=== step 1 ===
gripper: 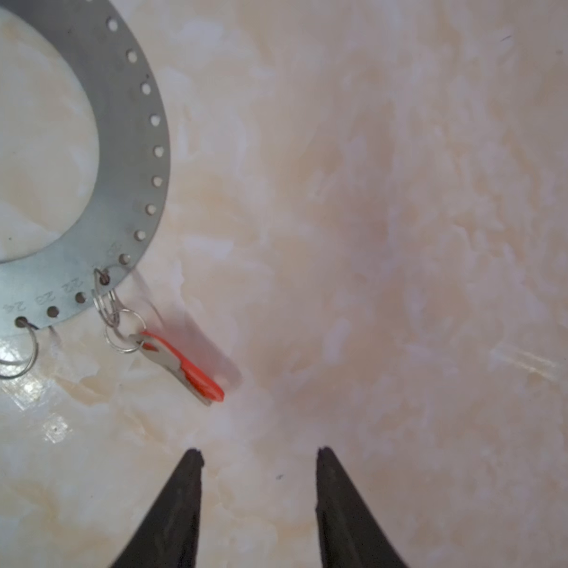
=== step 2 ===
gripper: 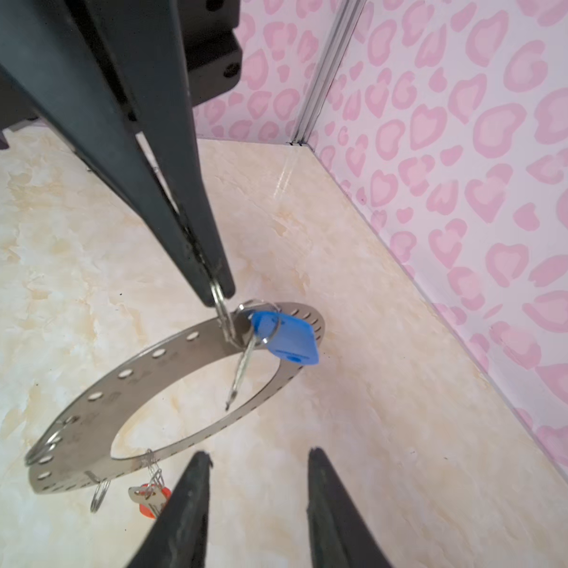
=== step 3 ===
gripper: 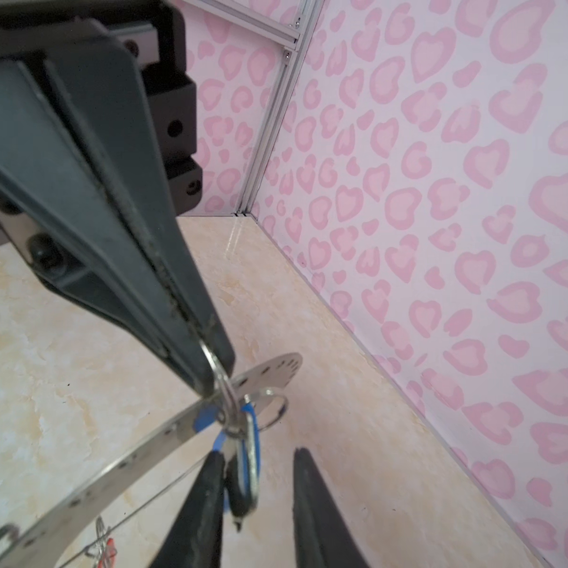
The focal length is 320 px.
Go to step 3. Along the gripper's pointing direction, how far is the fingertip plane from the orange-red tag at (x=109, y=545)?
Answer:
4.2 in.
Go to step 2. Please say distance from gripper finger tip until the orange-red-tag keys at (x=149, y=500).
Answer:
9.6 in.
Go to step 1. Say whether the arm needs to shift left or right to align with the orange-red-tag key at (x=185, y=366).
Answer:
Left.
